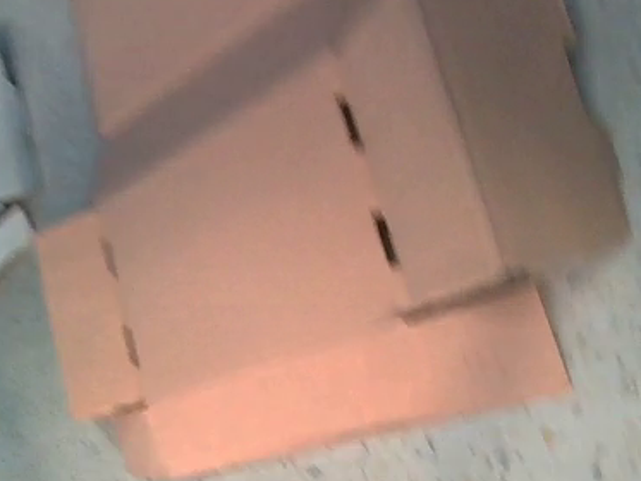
- Quick one: point (55, 105) or point (533, 413), which is farther out from the camera?
- point (55, 105)
- Determine whether point (91, 370) is positioned farther from the camera than point (430, 277). (Y/N)
- Y
- Point (445, 66) is how far from the camera in centimetres?
- 21.8 centimeters
- Point (416, 402) and point (253, 40): which is further from the camera?
- point (253, 40)
- Checking: how far is point (55, 105) from point (445, 66) in centimetres?
- 28.4 centimeters
